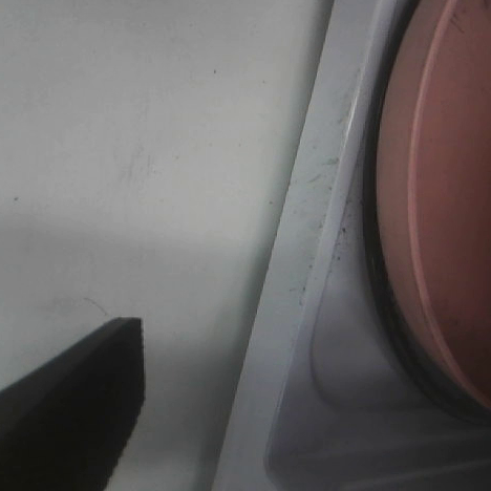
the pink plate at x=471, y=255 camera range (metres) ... 0.214
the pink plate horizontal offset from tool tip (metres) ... right: 0.062
